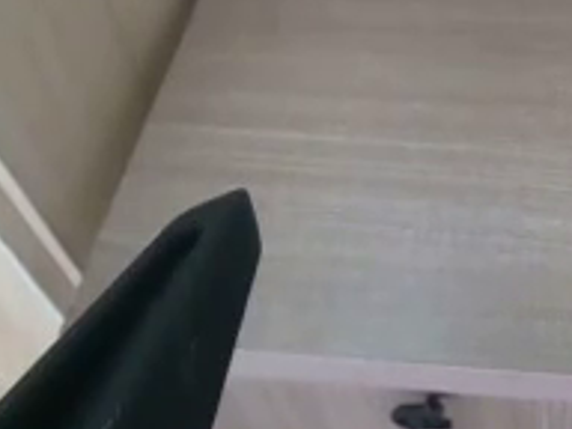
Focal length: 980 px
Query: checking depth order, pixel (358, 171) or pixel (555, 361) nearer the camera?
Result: Pixel (555, 361).
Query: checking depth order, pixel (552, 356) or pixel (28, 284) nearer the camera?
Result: Pixel (552, 356).
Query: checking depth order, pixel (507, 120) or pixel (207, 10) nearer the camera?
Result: Pixel (507, 120).
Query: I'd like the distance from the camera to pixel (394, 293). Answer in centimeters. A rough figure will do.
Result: 49 cm.
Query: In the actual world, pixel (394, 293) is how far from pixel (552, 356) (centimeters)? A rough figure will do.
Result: 8 cm.
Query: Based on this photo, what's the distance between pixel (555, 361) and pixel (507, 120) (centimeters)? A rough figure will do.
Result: 15 cm.
